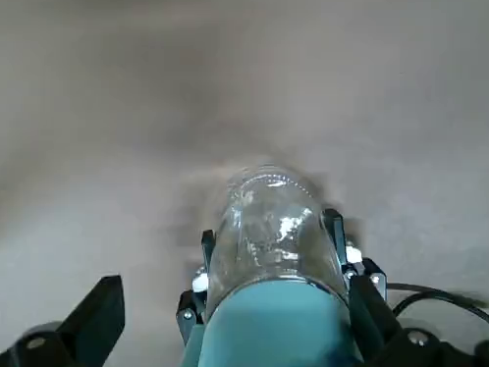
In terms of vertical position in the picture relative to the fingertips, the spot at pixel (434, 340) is further down.
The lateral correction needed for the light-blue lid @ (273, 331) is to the right.
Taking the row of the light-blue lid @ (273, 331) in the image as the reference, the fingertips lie above it.
